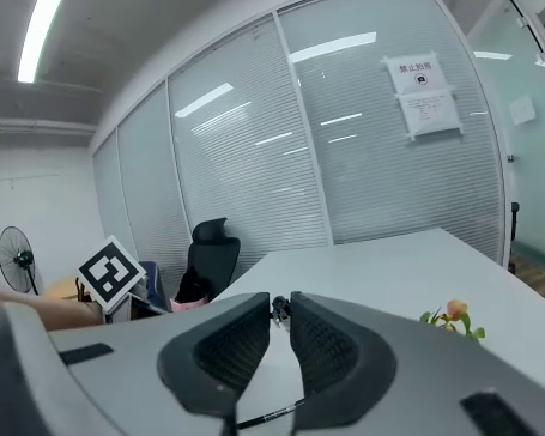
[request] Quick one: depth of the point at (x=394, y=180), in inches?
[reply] 32.8 in
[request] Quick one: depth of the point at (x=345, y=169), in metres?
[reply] 0.923 m
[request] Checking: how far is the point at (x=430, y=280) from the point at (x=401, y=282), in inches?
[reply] 3.5 in
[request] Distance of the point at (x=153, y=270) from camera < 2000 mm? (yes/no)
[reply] yes
